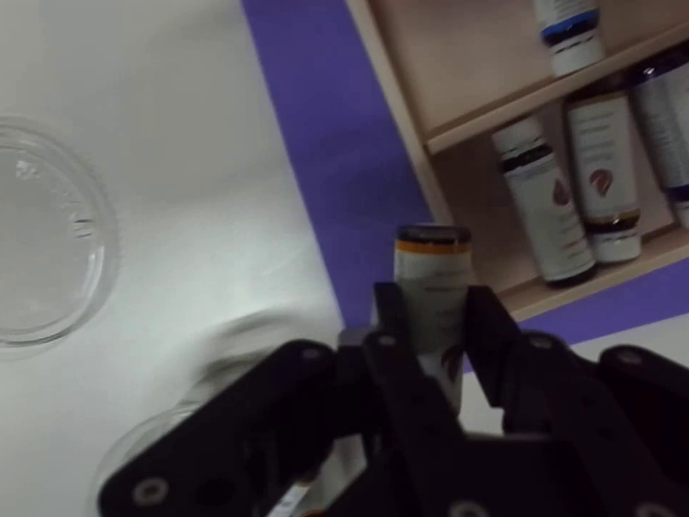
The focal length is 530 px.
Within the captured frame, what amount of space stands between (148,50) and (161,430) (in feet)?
0.66

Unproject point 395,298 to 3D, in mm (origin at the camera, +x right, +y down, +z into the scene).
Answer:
(15, 12, 155)

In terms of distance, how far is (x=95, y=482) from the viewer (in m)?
0.30

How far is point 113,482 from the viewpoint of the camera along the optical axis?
8.2cm

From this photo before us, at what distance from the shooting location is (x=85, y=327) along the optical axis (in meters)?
0.29

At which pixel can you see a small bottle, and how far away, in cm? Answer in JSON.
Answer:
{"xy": [434, 266], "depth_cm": 16.1}

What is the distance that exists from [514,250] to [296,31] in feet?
0.50

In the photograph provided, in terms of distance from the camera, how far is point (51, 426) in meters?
0.30

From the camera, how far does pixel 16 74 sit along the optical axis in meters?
0.27

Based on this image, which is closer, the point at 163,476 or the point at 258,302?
the point at 163,476

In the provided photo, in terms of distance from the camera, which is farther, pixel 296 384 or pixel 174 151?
pixel 174 151

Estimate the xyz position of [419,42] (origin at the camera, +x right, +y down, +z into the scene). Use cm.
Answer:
(3.5, -10.2, 25.0)

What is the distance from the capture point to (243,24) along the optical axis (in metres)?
0.26

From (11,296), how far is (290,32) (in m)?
0.20

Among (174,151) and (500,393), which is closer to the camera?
(500,393)

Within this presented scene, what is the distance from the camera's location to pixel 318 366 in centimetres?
11.5

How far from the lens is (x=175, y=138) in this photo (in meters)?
0.27

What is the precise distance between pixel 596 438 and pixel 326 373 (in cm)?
5.4
